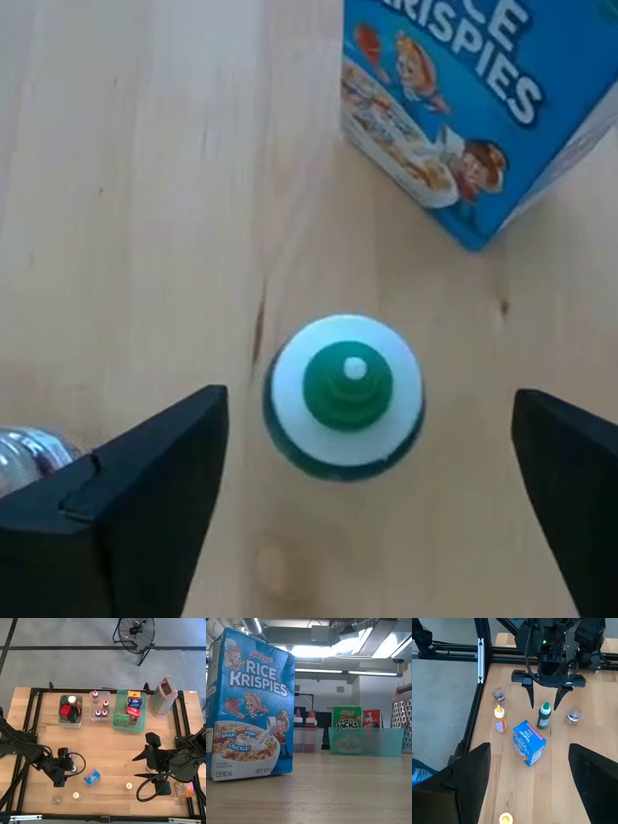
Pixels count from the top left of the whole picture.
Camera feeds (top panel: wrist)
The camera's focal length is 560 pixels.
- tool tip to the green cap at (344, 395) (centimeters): 1.8
